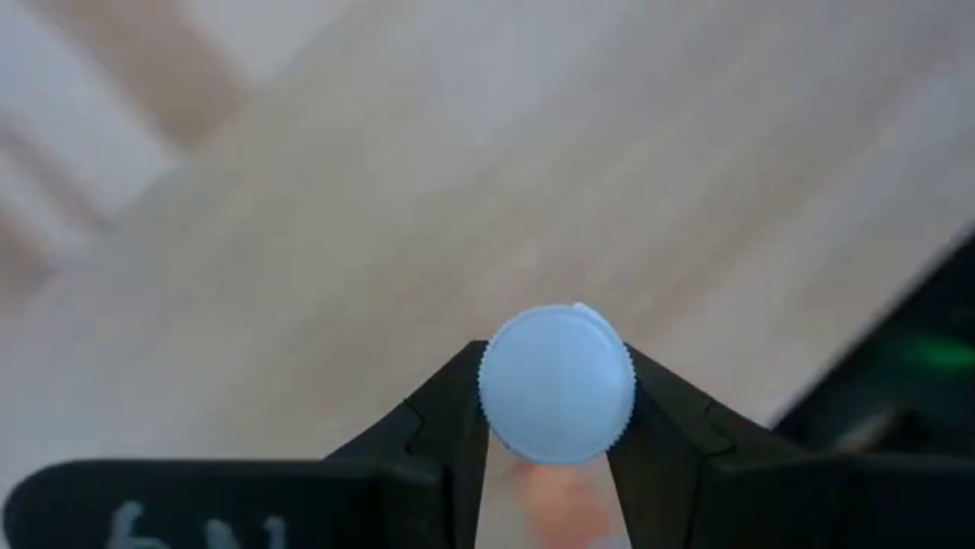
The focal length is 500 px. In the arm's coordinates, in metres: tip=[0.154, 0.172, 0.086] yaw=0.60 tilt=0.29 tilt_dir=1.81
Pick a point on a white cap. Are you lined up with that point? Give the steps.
White cap: pixel (556, 383)
Where the gripper would land: (541, 362)
Error right in the image ≈ -0.003 m
Error up in the image ≈ 0.004 m
Image right, in the arm's axes = (cos(yaw), sin(yaw)) = (cos(0.60), sin(0.60)) = (0.825, 0.565)
Image up, in the arm's axes = (-sin(yaw), cos(yaw)) = (-0.565, 0.825)
Move = error right · image right + error up · image up = -0.003 · (0.825, 0.565) + 0.004 · (-0.565, 0.825) = (-0.005, 0.002) m
Target = tip + move = (0.154, 0.172) + (-0.005, 0.002) = (0.149, 0.174) m
Length of the move = √((-0.005)² + 0.002²) = 0.005 m
Lined up (within 0.02 m)? 0.005 < 0.02, so yes
